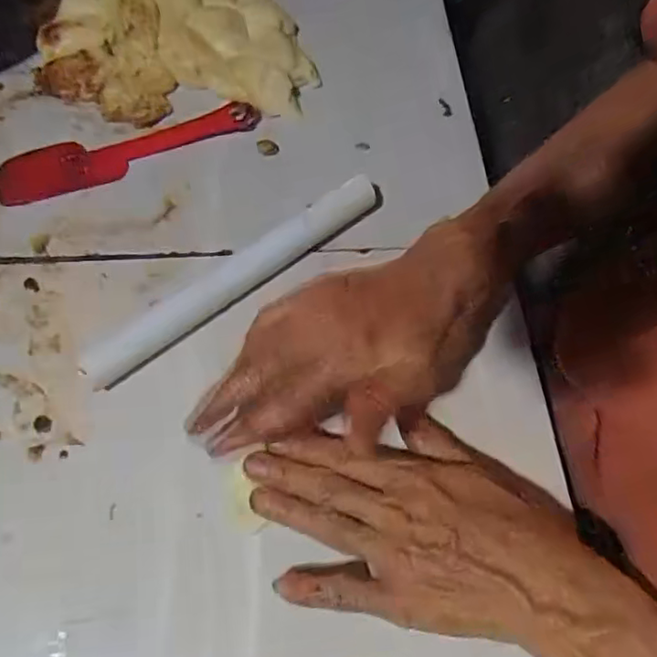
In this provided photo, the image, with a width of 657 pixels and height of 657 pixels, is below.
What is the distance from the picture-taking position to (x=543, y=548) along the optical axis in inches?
11.44

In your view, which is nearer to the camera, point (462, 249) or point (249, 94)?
point (462, 249)

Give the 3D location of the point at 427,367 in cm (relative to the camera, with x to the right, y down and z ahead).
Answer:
(4.8, 1.9, 29.7)

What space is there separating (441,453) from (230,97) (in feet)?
1.079

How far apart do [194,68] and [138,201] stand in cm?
13.8

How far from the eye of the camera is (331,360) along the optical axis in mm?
294

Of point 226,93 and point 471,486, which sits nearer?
point 471,486

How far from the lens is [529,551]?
0.291 m

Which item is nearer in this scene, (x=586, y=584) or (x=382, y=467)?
(x=586, y=584)

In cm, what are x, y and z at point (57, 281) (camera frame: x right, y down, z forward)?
(-19.0, -3.3, 40.3)

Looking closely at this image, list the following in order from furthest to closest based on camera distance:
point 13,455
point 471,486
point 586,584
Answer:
point 13,455 > point 471,486 > point 586,584

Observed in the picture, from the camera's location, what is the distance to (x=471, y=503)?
0.308 m

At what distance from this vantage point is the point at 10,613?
379mm

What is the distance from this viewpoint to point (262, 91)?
0.472 metres

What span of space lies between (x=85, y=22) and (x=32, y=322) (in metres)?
0.268

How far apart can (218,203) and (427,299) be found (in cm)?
19.8

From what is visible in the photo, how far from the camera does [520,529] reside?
29.8 centimetres

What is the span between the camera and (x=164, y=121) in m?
0.476

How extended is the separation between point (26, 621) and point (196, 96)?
404mm

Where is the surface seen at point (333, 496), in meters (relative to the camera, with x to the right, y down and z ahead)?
(0.002, 0.089, 0.327)

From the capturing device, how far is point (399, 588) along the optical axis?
0.990 feet

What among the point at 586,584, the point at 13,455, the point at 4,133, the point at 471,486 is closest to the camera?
the point at 586,584

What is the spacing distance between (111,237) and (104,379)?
111 mm
